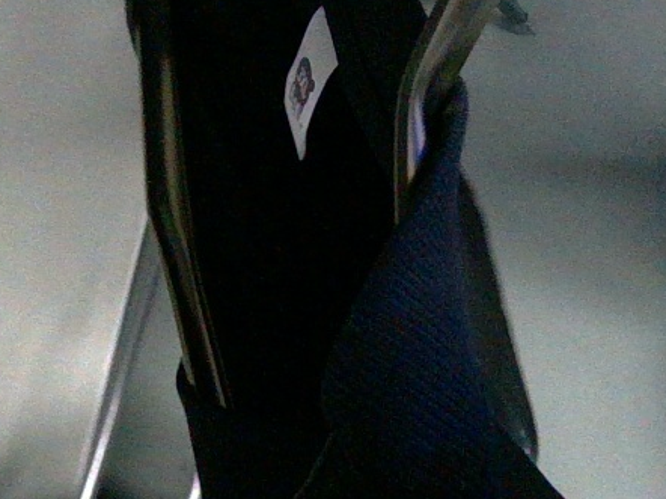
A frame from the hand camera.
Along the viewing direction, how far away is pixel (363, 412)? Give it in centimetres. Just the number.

6.5

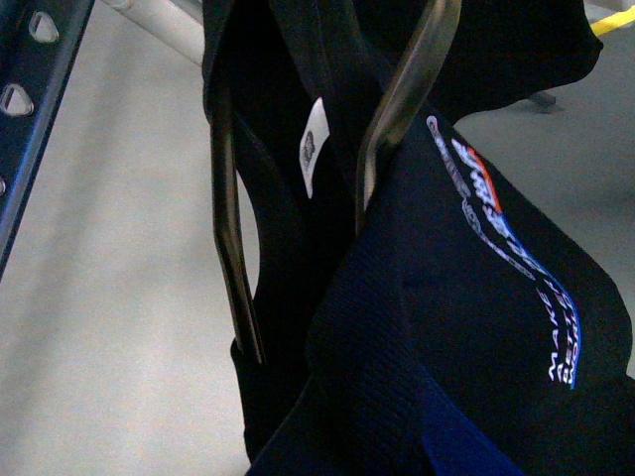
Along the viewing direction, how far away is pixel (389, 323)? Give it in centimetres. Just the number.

6.5

